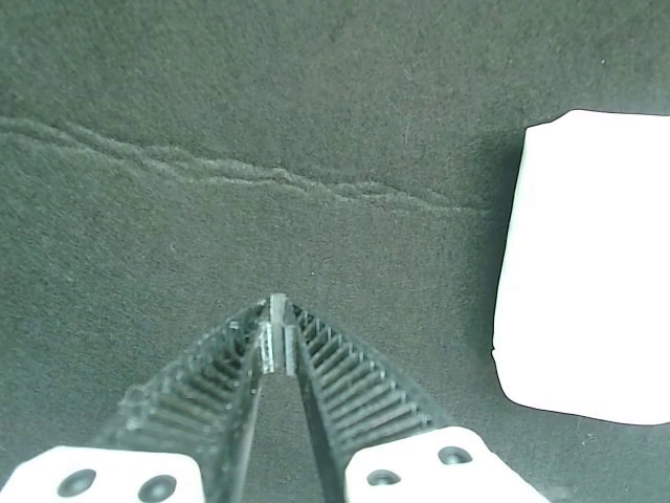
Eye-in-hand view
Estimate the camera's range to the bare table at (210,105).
19.5 cm, roughly.
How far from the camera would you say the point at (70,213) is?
About 21.0 cm from the camera.
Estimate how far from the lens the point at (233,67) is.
About 19.0 cm from the camera.
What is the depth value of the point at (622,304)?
Estimated at 22.5 cm.
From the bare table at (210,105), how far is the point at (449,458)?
I'd say 16.2 cm.
